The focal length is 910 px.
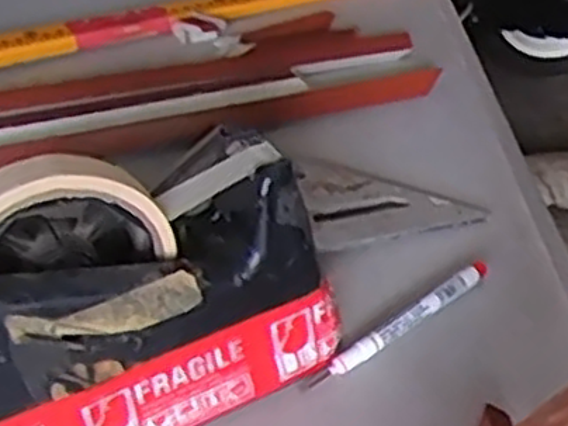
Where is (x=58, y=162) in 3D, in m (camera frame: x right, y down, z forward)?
(-0.087, -0.019, 0.373)

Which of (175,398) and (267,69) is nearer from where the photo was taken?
(175,398)

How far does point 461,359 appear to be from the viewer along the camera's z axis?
45.3 centimetres

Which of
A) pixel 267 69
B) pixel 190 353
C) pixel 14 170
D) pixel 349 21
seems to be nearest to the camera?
pixel 14 170

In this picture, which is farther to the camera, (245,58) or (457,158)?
(245,58)

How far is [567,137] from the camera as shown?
214.6 centimetres

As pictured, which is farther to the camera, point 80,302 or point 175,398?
point 175,398

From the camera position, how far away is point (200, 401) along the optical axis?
417 millimetres

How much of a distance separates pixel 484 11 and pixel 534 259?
1386 millimetres

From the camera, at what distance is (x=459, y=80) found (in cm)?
67.5

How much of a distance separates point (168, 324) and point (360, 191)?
0.20 meters

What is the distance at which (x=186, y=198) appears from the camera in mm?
400

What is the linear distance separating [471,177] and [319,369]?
195mm

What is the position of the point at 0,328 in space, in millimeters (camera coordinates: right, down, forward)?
(-105, 43, 356)

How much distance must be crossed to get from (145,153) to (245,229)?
0.24 meters

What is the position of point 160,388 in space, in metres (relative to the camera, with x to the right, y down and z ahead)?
(-0.053, 0.077, 0.403)

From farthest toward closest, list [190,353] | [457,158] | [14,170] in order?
1. [457,158]
2. [190,353]
3. [14,170]

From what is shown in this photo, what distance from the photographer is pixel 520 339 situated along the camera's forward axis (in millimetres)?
461

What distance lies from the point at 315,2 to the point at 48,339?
19.00 inches

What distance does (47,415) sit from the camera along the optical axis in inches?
14.94

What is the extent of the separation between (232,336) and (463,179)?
0.749 ft

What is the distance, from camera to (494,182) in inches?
22.50

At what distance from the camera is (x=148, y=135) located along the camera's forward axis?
2.077 ft
